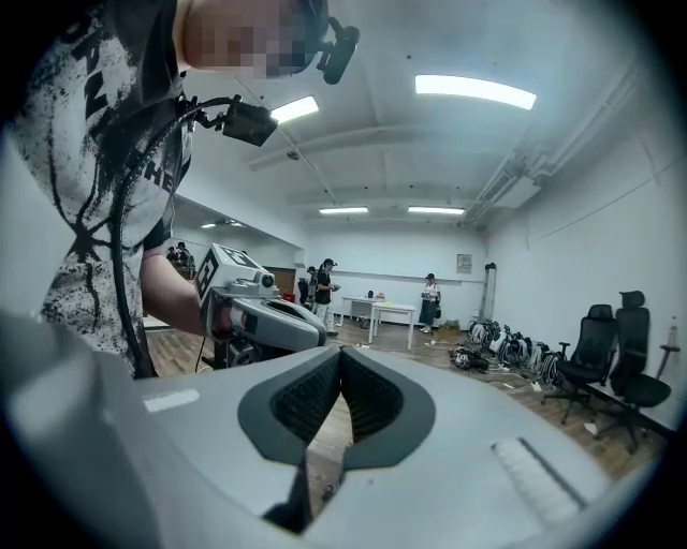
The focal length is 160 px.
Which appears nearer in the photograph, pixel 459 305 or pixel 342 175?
pixel 342 175

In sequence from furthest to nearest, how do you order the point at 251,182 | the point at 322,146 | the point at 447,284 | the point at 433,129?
1. the point at 447,284
2. the point at 251,182
3. the point at 322,146
4. the point at 433,129

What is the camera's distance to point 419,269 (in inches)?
178.15

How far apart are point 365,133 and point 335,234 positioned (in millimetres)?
3461

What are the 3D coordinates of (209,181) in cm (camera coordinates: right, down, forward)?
(-250.6, -166.4, 232.0)

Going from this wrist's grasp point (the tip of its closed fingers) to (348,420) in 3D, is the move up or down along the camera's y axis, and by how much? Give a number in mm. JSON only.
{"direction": "down", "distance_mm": 1532}

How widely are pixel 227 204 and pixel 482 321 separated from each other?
6920 millimetres

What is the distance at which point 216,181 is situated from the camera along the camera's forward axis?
244.2cm

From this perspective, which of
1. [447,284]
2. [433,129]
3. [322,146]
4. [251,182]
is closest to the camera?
[433,129]

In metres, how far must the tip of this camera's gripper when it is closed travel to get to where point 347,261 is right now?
5.112

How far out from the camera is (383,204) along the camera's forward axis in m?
3.872

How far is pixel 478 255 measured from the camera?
13.050 feet

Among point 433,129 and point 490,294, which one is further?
point 490,294

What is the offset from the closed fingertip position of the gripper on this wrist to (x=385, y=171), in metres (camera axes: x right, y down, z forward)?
(0.852, -2.011, 2.758)

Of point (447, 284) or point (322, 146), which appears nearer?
point (322, 146)

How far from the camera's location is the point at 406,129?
76.69 inches

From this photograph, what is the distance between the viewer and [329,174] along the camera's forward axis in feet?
10.369

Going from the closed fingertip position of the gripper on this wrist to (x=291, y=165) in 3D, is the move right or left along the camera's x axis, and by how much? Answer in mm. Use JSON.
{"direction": "left", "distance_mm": 1058}

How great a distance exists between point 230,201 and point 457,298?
623.2 cm

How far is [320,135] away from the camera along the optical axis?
2.290 m

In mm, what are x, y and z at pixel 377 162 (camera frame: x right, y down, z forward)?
(641, -2019, 2686)

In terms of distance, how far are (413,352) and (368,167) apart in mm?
4029

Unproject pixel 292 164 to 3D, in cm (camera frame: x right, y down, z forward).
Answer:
(-103.3, -216.0, 290.5)

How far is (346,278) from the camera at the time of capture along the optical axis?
203.32 inches

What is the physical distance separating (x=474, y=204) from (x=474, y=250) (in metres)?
1.621

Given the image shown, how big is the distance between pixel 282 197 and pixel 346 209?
179.4cm

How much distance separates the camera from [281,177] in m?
3.290
